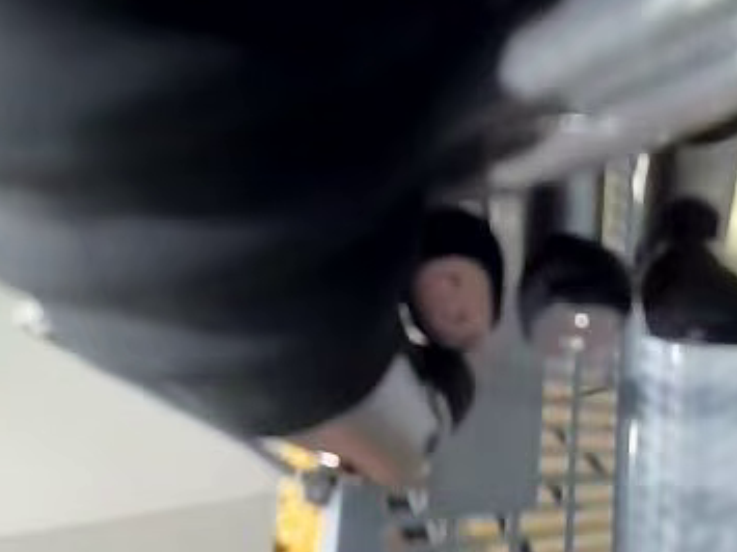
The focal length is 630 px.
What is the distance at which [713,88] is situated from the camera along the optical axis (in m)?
0.055

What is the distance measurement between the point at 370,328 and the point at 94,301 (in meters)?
0.029

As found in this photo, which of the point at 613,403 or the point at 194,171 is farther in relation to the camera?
the point at 613,403

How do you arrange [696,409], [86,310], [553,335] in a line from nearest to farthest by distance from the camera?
[86,310]
[553,335]
[696,409]

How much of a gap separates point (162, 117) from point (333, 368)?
1.41 inches

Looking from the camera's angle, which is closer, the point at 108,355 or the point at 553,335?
the point at 108,355

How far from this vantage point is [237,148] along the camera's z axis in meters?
0.058

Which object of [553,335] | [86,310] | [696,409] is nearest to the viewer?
[86,310]

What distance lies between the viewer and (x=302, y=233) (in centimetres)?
6.2

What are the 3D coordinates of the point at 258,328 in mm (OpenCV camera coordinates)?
(-12, 6, 70)

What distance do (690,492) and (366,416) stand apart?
0.269 meters

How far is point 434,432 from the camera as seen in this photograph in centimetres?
10.5

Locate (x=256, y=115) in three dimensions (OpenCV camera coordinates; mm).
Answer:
(-9, -13, 56)

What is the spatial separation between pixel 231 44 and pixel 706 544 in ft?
1.048

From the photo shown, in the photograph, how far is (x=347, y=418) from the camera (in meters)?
0.088

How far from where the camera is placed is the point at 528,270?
0.106 m

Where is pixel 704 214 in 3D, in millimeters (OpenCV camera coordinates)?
(64, -12, 114)

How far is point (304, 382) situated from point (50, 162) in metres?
0.036

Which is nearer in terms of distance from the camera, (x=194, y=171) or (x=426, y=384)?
(x=194, y=171)

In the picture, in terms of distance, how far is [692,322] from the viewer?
108 mm

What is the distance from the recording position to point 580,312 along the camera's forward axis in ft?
0.329

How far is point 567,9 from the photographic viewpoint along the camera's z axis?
57mm
